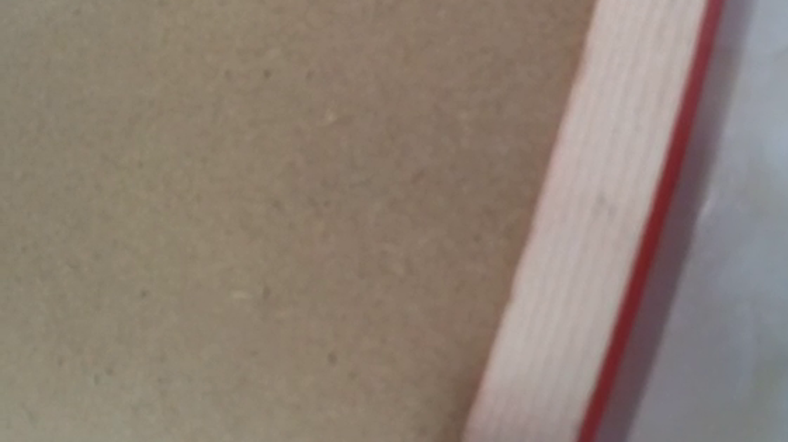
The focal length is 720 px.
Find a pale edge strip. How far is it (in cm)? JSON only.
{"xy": [597, 197], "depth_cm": 10.6}
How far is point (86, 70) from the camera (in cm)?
16.7
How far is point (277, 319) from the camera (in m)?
0.133
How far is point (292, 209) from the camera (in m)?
0.135
